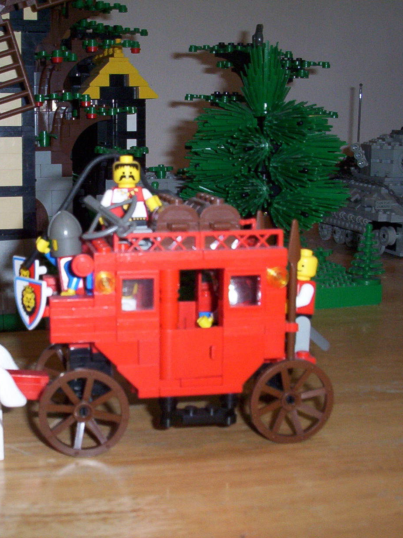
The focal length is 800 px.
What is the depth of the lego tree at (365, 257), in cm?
55.4
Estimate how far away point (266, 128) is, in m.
0.50
